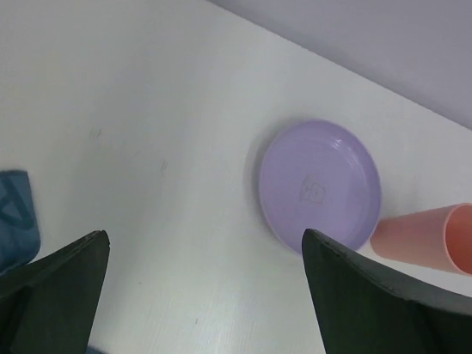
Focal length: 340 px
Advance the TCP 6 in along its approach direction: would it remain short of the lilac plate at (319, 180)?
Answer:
Yes.
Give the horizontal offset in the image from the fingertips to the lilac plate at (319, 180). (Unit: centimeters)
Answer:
About 16.8 cm right, I think.
